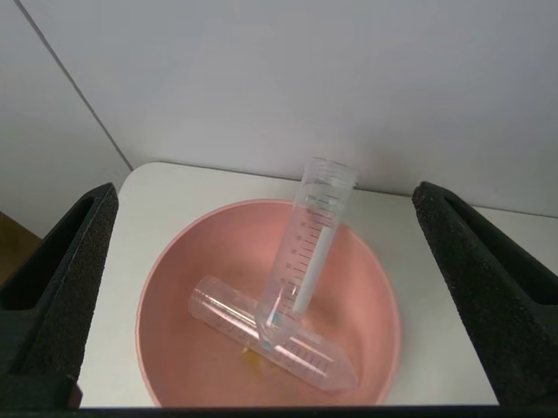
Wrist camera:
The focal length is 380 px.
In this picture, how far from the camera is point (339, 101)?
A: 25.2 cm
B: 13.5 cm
A
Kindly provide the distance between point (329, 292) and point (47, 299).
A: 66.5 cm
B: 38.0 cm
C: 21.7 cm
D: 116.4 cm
C
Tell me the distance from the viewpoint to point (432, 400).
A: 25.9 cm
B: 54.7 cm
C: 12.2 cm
A
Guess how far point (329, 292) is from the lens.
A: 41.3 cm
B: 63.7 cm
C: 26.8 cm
C
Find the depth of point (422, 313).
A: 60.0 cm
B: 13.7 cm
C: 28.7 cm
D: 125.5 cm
C
